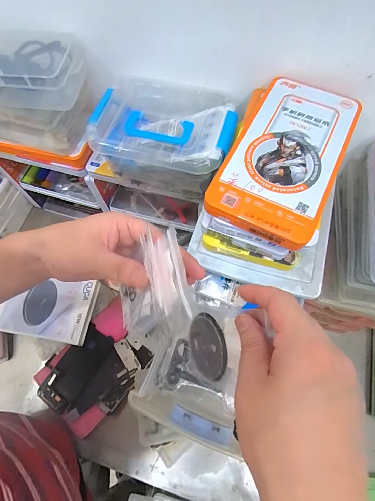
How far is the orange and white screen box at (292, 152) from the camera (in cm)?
26.5
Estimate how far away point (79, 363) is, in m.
0.463
